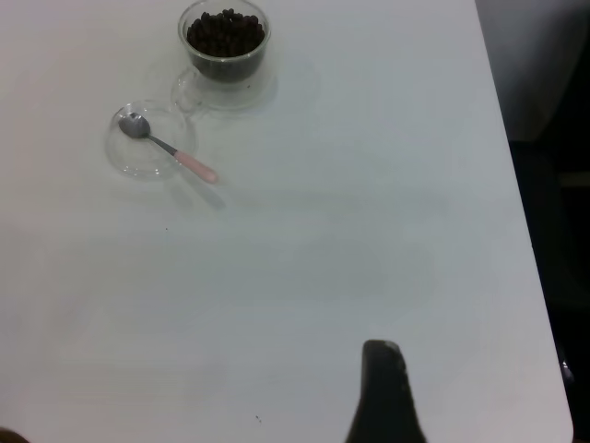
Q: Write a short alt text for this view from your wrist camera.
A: Glass cup of dark beads and a spoon on a white table
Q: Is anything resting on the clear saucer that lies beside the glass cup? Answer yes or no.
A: Yes
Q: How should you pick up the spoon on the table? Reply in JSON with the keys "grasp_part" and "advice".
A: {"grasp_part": "pink handle", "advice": "Grip the handle gently and lift straight up so you don't drag the clear saucer under the spoon's bowl."}
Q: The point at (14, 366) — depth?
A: 44.3 cm
